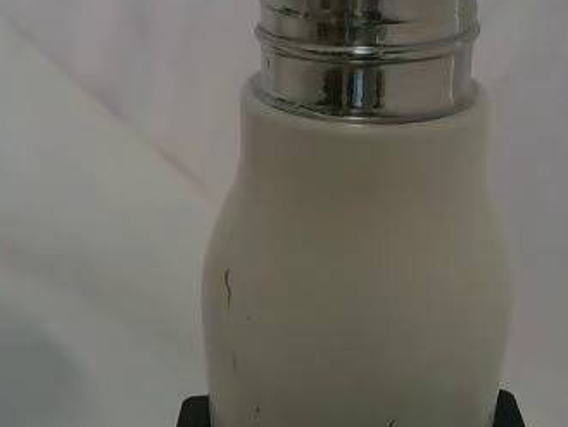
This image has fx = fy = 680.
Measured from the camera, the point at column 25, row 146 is 46.7 centimeters away.
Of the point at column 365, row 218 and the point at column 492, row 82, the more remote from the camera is the point at column 492, row 82.
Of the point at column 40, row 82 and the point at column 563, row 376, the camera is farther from the point at column 40, row 82.
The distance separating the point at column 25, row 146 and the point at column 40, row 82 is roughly 10.5 centimeters.
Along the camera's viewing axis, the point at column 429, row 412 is 13.1 centimeters out.
